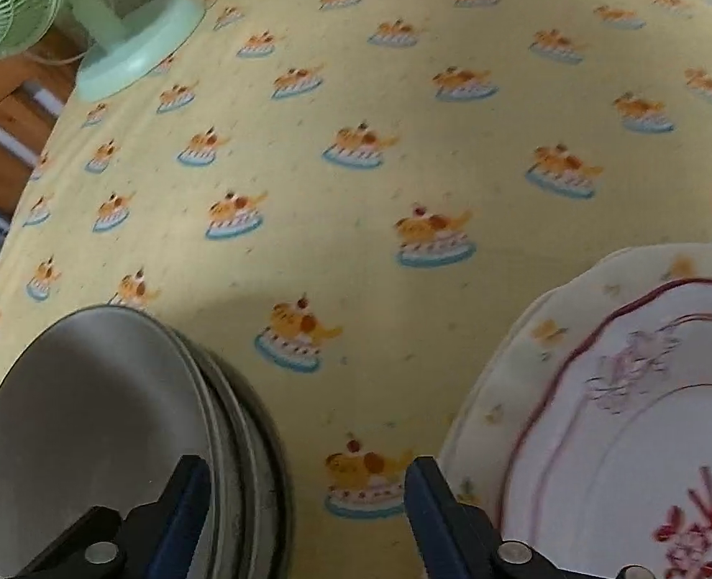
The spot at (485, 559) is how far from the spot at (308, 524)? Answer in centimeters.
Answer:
Best guess: 11.9 centimetres.
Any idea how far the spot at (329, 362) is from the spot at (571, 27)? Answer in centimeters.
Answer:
Roughly 29.3 centimetres.
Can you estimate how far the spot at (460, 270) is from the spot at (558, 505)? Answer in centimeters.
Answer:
The distance is about 11.5 centimetres.
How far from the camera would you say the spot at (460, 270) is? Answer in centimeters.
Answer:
About 20.3 centimetres.
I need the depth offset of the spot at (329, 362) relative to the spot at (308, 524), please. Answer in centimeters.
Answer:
Looks like 2.9 centimetres.
